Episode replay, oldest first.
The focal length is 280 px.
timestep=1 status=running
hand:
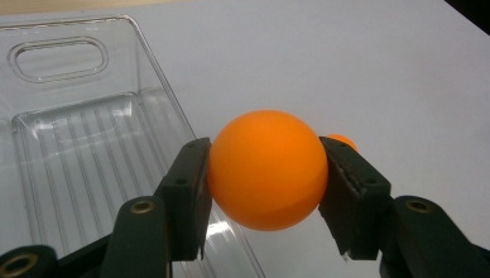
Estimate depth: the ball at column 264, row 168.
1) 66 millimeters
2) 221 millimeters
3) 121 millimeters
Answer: 1
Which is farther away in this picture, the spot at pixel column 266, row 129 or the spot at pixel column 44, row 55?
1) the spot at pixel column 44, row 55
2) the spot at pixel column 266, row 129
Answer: 1
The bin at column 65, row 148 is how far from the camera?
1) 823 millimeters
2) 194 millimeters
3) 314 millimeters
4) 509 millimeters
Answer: 2
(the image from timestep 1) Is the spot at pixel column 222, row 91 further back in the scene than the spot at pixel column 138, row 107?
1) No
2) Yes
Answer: 2
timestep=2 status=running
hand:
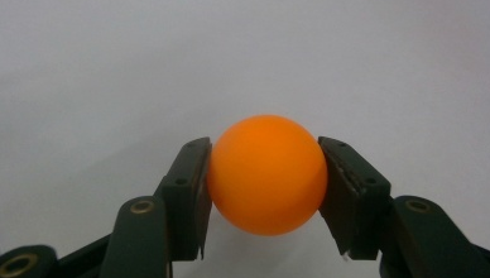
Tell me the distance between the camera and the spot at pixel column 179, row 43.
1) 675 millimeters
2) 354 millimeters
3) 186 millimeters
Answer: 3
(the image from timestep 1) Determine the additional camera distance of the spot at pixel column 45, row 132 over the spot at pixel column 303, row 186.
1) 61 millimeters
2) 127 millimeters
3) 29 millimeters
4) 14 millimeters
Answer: 2
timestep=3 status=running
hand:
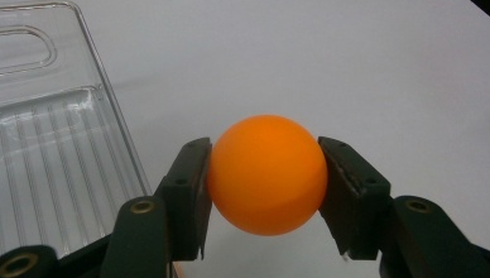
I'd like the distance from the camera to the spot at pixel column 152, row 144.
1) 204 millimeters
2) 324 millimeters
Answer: 1
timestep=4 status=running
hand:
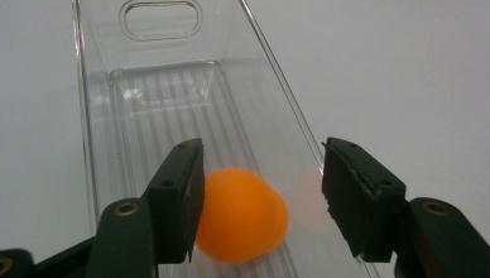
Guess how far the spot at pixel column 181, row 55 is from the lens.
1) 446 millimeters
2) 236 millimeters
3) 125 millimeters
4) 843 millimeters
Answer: 2
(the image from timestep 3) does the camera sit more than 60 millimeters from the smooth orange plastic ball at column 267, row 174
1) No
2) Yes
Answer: 2
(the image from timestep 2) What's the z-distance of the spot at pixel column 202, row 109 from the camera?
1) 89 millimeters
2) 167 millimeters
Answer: 2
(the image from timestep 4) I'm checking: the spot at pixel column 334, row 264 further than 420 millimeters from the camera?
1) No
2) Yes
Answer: 1
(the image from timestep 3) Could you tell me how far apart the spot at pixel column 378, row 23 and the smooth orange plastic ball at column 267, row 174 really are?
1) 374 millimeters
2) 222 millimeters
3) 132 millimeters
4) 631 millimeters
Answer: 1
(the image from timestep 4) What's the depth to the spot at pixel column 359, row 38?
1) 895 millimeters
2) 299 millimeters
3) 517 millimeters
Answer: 2
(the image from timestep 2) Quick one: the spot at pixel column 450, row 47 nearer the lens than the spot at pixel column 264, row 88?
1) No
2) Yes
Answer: 1
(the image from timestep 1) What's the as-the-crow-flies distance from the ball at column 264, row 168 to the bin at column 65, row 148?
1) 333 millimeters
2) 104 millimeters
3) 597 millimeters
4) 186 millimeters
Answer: 4
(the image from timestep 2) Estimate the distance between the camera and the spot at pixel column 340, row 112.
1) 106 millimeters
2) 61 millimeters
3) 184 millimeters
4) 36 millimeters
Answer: 3
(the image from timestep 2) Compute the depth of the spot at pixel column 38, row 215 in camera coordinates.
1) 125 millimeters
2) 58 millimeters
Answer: 1
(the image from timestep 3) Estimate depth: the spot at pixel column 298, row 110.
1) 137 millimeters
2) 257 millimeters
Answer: 2
